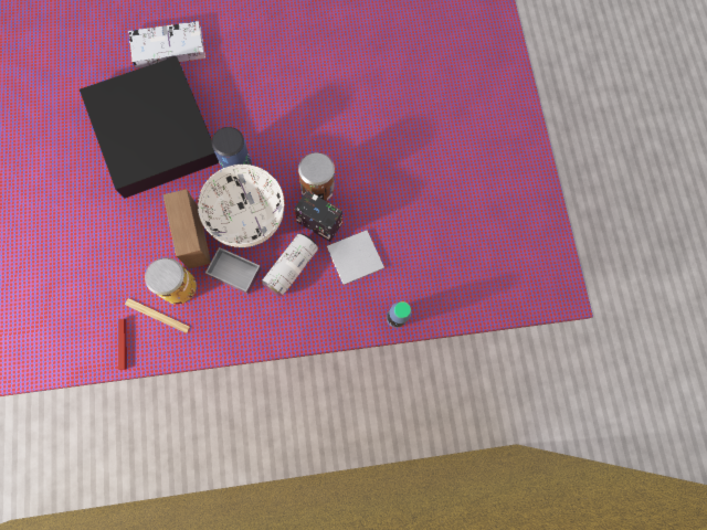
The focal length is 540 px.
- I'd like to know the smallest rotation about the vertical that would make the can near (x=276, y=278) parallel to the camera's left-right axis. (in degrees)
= 55
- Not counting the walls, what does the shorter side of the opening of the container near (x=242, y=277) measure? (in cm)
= 5.5
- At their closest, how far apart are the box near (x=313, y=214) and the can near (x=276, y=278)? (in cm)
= 2.5
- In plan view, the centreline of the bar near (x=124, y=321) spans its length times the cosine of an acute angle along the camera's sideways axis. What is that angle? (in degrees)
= 83
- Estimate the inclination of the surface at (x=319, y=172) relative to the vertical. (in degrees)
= 90
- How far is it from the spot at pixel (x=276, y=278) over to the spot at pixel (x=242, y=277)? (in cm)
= 9.4
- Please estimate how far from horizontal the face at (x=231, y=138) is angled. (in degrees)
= 0
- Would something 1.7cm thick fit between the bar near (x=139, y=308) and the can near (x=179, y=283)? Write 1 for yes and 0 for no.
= 1
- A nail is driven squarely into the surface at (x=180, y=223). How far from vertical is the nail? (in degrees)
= 0
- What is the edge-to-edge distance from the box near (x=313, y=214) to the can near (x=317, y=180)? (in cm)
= 0.8
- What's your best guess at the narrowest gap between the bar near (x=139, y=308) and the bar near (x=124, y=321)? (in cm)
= 2.6
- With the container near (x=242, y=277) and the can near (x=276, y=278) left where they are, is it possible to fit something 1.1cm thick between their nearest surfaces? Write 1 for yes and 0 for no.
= 1
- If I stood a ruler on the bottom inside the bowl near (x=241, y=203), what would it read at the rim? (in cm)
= 8.7
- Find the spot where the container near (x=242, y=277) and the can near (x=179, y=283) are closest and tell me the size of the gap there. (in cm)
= 2.8
